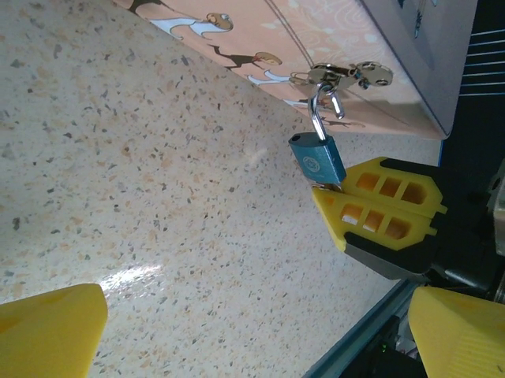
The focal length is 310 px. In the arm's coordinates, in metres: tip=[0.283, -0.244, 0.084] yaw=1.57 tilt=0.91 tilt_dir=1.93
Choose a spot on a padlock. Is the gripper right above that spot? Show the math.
Padlock: at (314, 149)
Where the gripper would land: (134, 243)
Gap right in the image ≈ 0.064 m
Gap up in the image ≈ 0.042 m
Image right, in the arm's axes = (cos(yaw), sin(yaw)) = (cos(1.57), sin(1.57)) = (0.001, 1.000)
Image up, in the arm's axes = (-sin(yaw), cos(yaw)) = (-1.000, 0.001)
Move = gap right · image right + gap up · image up = 0.064 · (0.001, 1.000) + 0.042 · (-1.000, 0.001) = (-0.042, 0.064) m
Goal = tip + move = (0.283, -0.244) + (-0.042, 0.064) = (0.241, -0.180) m
Length of the move = √((-0.042)² + 0.064²) = 0.077 m
Lined up (within 0.02 m)? 0.077 ≥ 0.02, so no
